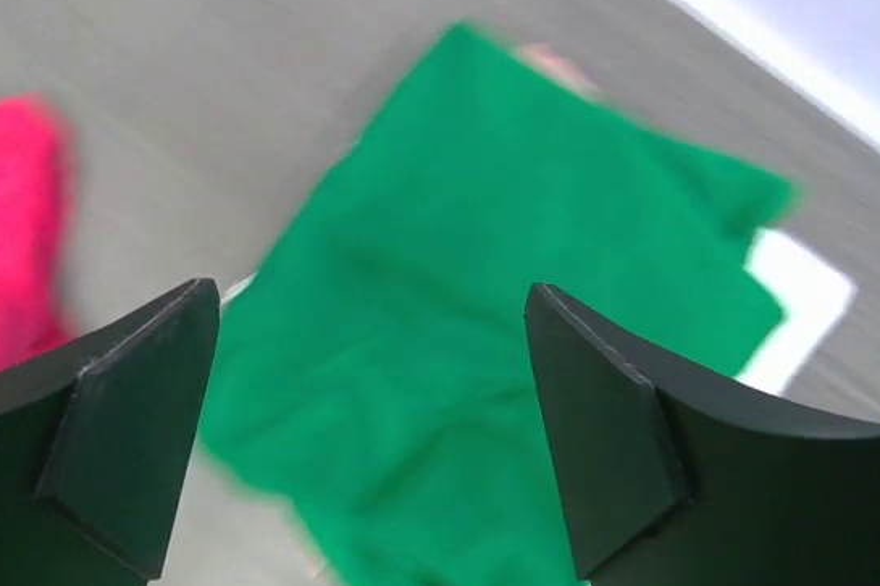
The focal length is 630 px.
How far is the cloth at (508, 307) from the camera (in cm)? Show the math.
Actual size: about 22.8 cm
Edge pixels: (331, 563), (634, 125)
Size in the image = sqrt((634 - 331)^2 + (563 - 125)^2) = 533 px
Depth = focal length * actual size / size in the image = 630 * 22.8 / 533 = 26.9 cm
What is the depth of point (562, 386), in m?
0.123
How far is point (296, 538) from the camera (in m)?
0.331
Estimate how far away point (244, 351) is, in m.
0.266
